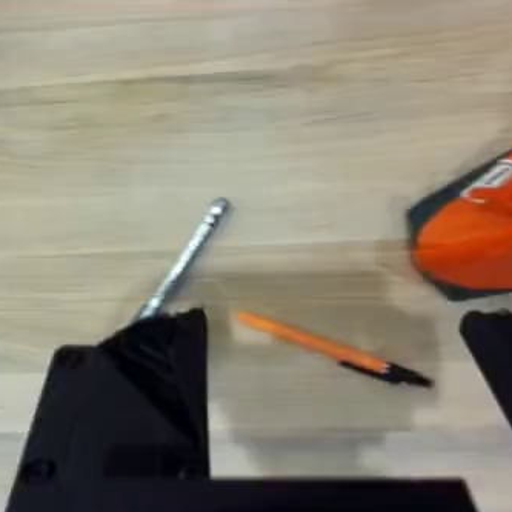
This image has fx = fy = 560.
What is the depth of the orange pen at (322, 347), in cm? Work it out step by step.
True size ≈ 14.5 cm
Endpoints: (237, 314), (425, 387)
Size in the image = √((425 − 237)² + (387 − 314)²) = 202 px
Distance from the camera = focal length × true size / size in the image = 560 × 14.5 / 202 = 40.2 cm
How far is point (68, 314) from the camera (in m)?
0.438
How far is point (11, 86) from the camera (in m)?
0.453
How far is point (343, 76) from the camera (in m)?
0.428
